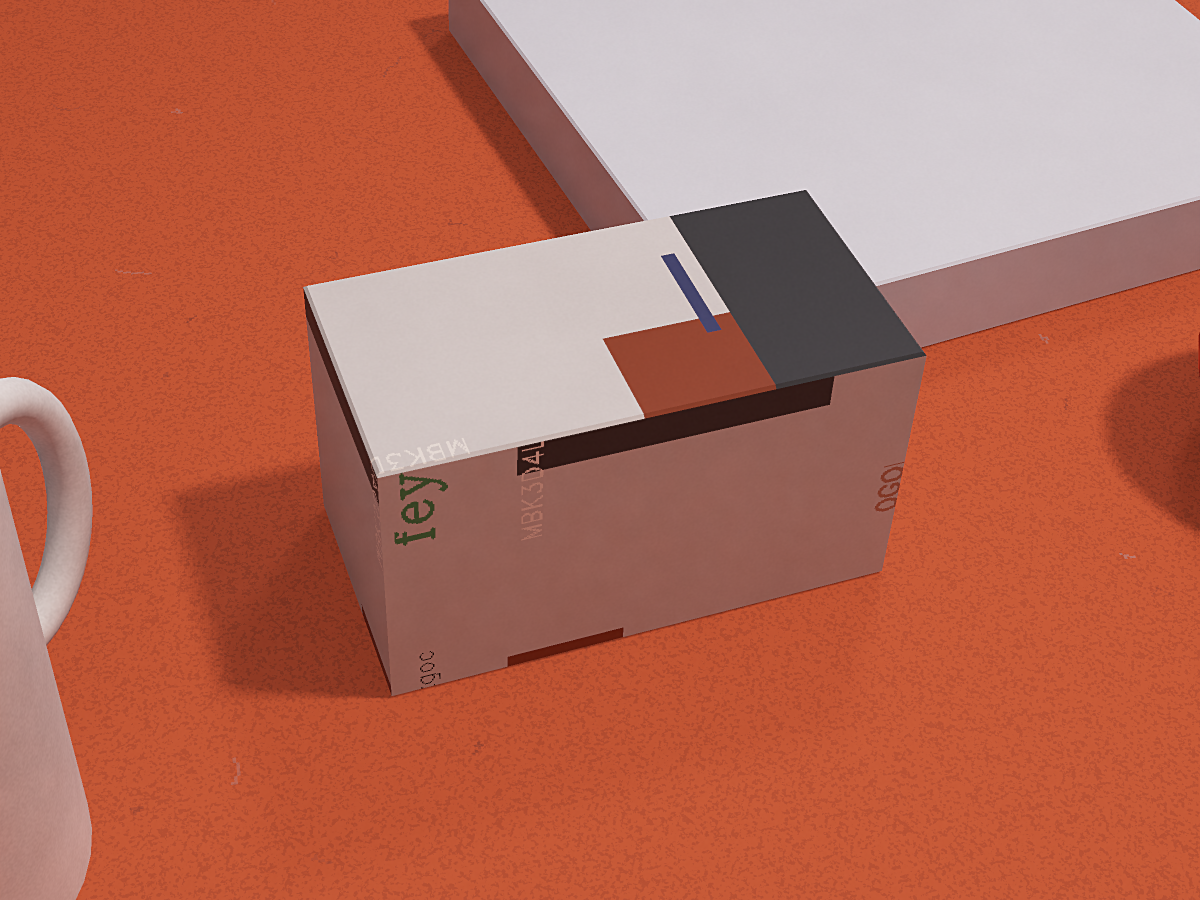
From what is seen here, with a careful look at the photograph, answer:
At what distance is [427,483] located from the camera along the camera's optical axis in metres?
0.41

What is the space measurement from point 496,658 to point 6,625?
13.9 cm

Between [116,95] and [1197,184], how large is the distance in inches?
13.95

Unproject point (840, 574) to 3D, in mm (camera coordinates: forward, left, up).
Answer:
(486, -62, -32)

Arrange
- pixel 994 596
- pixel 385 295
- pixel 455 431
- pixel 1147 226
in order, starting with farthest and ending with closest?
1. pixel 1147 226
2. pixel 994 596
3. pixel 385 295
4. pixel 455 431

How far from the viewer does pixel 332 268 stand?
1.886 ft

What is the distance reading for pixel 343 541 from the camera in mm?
479

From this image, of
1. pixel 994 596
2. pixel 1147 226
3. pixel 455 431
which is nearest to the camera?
pixel 455 431

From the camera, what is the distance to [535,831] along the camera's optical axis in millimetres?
431

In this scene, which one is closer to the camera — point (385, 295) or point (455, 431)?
point (455, 431)

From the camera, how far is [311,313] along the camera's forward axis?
1.462ft

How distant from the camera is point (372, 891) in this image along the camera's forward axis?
0.42 metres

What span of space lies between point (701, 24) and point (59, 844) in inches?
13.88

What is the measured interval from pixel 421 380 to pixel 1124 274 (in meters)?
0.25

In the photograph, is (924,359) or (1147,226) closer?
(924,359)

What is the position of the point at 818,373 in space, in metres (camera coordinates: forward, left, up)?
(0.433, -0.050, 0.018)

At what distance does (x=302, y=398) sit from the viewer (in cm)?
53.2

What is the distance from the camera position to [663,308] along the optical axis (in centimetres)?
44.7

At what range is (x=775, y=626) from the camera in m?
0.48

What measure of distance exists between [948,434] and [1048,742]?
4.26 inches

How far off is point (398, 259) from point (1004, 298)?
18.4cm

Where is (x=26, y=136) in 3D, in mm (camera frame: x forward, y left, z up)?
(619, 189, 103)
